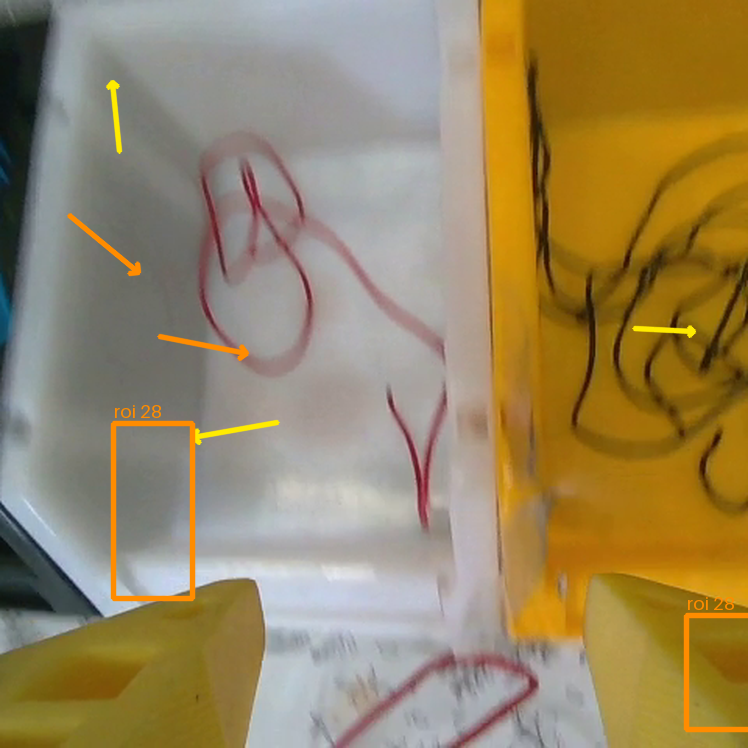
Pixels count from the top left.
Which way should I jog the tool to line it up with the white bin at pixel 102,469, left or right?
For the white bin at pixel 102,469, it's left.
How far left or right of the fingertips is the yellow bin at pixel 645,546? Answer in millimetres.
71 millimetres to the right to line up with the yellow bin at pixel 645,546.
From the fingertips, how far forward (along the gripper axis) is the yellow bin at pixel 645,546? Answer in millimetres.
The yellow bin at pixel 645,546 is 78 millimetres ahead.
